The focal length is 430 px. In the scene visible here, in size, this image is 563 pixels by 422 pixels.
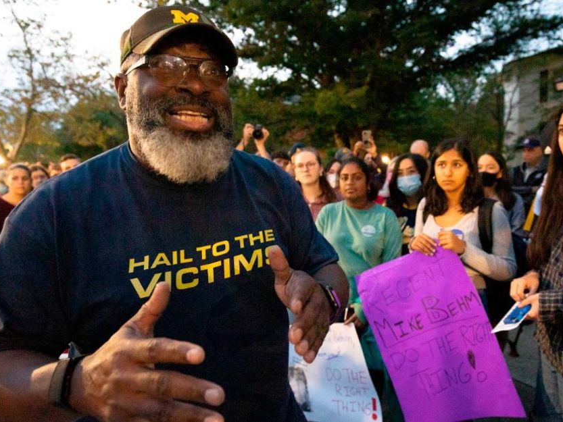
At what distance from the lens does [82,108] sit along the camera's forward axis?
1958cm

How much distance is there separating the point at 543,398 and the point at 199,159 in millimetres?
2254

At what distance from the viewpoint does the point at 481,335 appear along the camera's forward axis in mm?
2736

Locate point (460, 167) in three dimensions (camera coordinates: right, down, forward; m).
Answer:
(1.34, -0.32, 3.14)

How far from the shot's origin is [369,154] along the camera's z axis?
26.3 feet

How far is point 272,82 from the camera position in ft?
57.4

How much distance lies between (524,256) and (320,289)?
8.59ft

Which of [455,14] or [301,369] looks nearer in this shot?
[301,369]

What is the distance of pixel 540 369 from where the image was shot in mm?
2356

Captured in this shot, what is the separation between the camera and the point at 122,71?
164 cm

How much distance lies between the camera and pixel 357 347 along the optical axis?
9.77 ft

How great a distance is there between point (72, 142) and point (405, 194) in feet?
140

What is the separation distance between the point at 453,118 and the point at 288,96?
11.8 meters

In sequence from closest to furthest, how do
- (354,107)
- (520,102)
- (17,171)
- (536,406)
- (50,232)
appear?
(50,232), (536,406), (17,171), (354,107), (520,102)

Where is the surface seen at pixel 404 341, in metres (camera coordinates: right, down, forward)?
(0.80, 0.85, 2.75)

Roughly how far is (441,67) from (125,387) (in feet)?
63.7

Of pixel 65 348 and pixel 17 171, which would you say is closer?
pixel 65 348

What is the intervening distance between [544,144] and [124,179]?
10.4 feet

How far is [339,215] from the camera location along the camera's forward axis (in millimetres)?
3594

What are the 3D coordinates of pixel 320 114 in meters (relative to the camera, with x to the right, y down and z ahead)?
(1.47, -3.66, 16.34)

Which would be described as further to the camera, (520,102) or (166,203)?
(520,102)

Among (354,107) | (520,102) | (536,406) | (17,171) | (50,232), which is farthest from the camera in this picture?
(520,102)

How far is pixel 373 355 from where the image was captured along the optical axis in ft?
10.6
